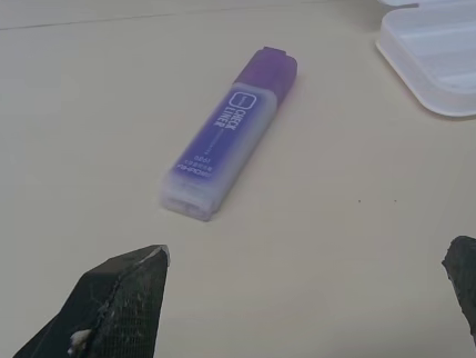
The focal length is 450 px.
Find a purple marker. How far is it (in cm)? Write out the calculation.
Location: (205, 170)
Edge pixels: (208, 119), (254, 147)
Apparent size = √((254 − 208)² + (147 − 119)²) = 54 px
Physical size ≈ 2.5 cm
Depth = focal length × physical size / apparent size = 450 × 2.5 / 54 = 20.8 cm
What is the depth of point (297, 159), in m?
0.220
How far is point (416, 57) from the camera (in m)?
0.262
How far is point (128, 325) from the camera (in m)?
0.076
